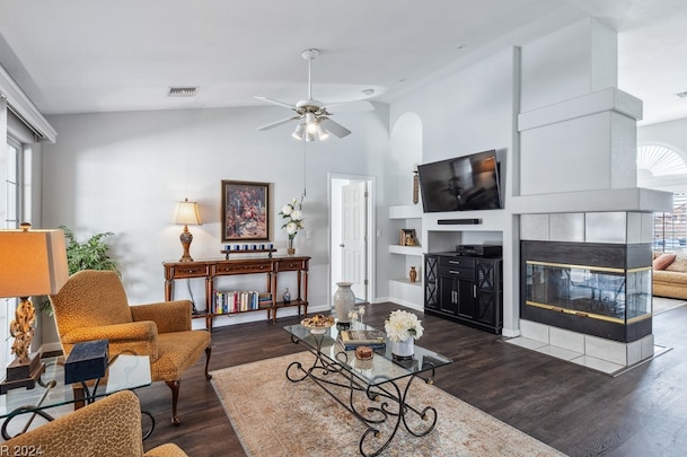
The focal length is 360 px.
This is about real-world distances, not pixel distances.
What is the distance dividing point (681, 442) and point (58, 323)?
4.06 m

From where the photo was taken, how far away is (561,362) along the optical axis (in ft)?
11.8

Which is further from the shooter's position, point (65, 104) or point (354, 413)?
point (65, 104)

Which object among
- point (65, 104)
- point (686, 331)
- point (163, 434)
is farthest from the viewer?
point (686, 331)

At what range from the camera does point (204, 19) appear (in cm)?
256

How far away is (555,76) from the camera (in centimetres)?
404

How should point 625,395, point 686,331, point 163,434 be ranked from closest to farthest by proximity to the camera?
point 163,434 → point 625,395 → point 686,331

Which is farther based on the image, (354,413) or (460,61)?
(460,61)

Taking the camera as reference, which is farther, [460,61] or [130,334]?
[460,61]

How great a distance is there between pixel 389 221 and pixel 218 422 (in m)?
4.48

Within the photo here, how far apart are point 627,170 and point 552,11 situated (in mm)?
1794

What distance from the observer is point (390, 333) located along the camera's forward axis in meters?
2.39

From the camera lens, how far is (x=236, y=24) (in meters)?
2.71

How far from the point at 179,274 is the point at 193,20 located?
2878 millimetres

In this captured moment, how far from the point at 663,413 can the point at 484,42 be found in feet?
12.6

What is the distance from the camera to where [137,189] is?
4427 millimetres

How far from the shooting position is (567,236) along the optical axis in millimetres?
3963

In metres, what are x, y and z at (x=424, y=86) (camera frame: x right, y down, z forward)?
(1.26, -2.22, 5.60)

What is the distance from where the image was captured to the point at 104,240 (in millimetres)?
4260

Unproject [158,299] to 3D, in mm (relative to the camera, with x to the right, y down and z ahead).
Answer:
(-2327, 891, 4527)

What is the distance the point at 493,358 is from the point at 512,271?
3.89ft

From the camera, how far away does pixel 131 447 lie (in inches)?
41.7

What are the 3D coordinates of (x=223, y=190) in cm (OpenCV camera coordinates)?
(-164, -53, 492)
